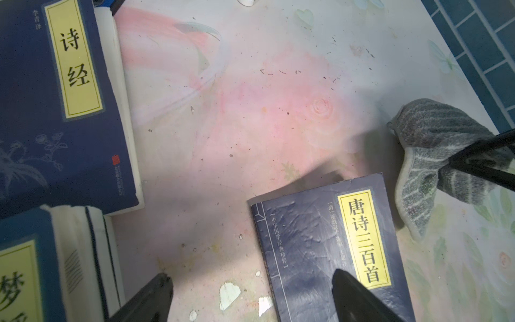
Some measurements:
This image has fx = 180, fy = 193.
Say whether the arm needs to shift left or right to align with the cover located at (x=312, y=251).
Easy: right.
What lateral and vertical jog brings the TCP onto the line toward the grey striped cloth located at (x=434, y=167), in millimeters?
Move 201 mm right and 3 mm up to align with the grey striped cloth located at (x=434, y=167).
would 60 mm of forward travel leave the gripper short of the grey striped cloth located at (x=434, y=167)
yes
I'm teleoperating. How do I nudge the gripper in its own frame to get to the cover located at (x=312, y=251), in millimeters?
Measured from the fingertips in the gripper frame, the cover located at (x=312, y=251) lies 56 mm right, 50 mm down and 56 mm forward.
